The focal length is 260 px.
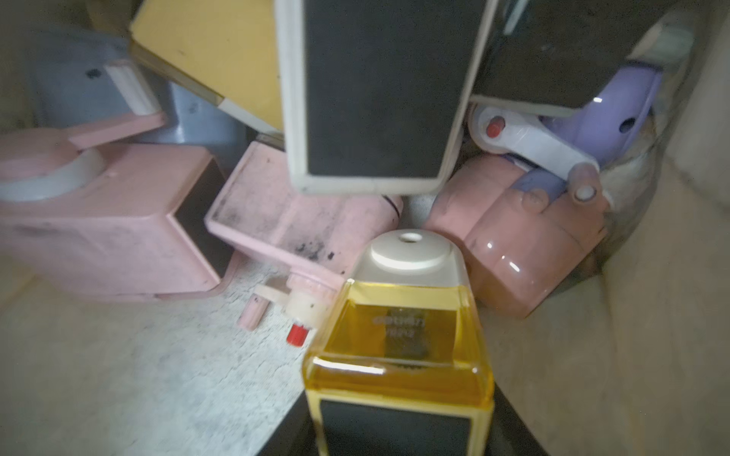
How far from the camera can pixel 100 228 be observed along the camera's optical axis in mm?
99

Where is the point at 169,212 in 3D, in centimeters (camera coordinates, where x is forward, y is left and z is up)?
(10.0, 7.9, 0.7)

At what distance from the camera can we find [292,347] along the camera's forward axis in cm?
15.4

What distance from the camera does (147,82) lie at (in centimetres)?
10.3

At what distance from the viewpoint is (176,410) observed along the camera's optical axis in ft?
0.466

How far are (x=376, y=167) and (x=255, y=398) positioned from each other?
0.486 feet

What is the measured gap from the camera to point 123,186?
10.3 centimetres

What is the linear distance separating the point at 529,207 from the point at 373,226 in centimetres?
7.2

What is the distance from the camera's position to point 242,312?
155 mm

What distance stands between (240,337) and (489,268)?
0.482 feet

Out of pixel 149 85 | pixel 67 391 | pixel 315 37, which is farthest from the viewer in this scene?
pixel 67 391

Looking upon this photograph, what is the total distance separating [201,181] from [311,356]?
91 millimetres

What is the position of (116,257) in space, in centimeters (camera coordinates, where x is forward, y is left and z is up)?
(11.1, 11.0, -1.1)

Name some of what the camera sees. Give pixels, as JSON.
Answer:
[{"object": "clear yellow pencil sharpener", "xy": [399, 327]}]

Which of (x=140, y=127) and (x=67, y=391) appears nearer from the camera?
(x=140, y=127)

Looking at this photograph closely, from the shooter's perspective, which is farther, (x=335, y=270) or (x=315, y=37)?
(x=335, y=270)

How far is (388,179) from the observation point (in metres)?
0.067

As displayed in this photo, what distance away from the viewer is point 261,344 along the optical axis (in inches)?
6.08
